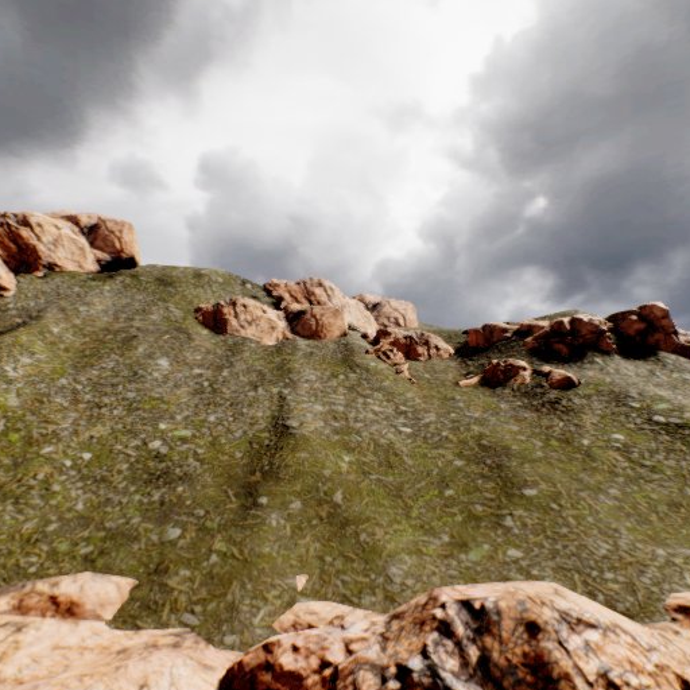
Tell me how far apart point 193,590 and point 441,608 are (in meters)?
15.8

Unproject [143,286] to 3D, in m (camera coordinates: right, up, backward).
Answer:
(-36.40, 10.35, -80.34)

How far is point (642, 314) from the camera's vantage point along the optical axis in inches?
2404

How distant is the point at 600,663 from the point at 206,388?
4614 cm

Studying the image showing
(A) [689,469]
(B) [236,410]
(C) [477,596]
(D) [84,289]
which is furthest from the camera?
(D) [84,289]

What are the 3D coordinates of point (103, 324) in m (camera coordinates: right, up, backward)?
(-35.81, 2.87, -65.73)

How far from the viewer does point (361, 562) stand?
27.0 metres

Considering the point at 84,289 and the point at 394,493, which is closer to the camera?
the point at 394,493

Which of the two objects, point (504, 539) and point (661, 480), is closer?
point (504, 539)

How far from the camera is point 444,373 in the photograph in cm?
6144

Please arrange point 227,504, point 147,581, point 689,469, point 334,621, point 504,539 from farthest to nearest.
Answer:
point 689,469
point 227,504
point 504,539
point 147,581
point 334,621

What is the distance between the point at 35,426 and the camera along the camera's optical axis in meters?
41.9

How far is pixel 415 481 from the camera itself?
36032mm

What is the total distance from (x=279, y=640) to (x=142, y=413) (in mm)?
34857

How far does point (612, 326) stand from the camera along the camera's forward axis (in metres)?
62.6

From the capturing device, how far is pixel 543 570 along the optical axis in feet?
82.9

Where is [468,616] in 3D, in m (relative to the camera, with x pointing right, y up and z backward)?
(4.96, -10.93, -16.59)

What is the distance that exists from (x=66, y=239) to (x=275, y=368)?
175ft

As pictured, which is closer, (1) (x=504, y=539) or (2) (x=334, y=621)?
(2) (x=334, y=621)

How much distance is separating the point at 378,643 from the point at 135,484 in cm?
2696

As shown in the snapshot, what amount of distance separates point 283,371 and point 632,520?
40.8m

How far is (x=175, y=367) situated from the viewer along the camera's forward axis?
56906mm

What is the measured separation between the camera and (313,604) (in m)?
24.0
